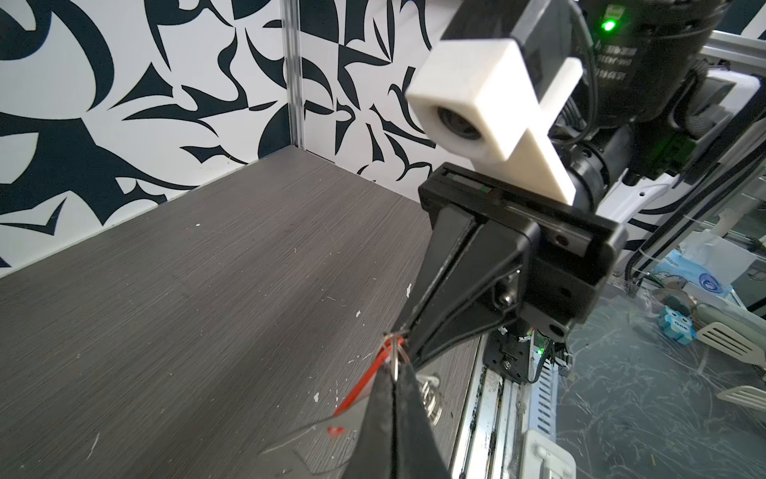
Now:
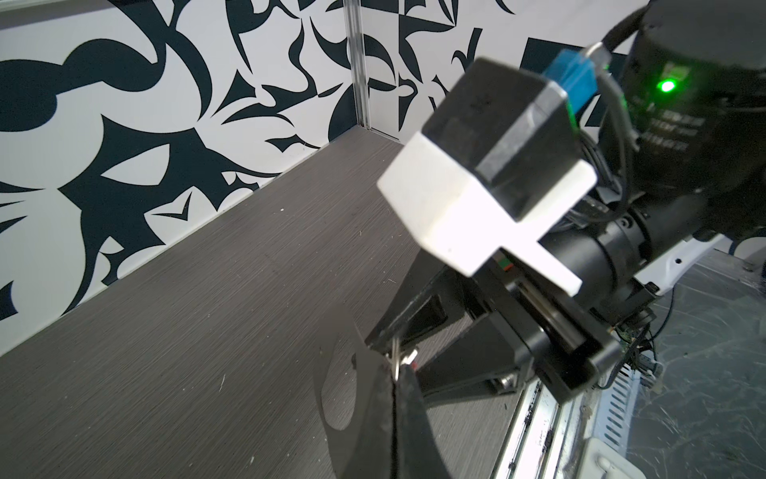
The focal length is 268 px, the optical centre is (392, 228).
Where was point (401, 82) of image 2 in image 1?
[339, 107]
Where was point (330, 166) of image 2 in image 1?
[259, 182]
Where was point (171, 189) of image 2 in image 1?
[32, 191]
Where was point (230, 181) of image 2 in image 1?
[127, 189]
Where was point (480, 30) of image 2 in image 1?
[412, 69]
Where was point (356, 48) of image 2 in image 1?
[294, 69]
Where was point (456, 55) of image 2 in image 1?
[392, 88]
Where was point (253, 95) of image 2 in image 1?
[169, 94]
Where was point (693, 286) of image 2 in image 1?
hidden
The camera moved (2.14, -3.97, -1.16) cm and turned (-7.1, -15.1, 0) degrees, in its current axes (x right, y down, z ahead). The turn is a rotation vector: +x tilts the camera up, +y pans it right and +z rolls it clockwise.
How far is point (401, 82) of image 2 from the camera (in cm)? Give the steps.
Match in image 1: (339, 107)
Lens distortion: small, but non-square pixels can throw off triangulation
Estimated depth ≈ 78.2 cm
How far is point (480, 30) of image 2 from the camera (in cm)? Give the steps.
Match in image 1: (412, 69)
Lens distortion: small, but non-square pixels can throw off triangulation
Estimated depth ≈ 58.7 cm
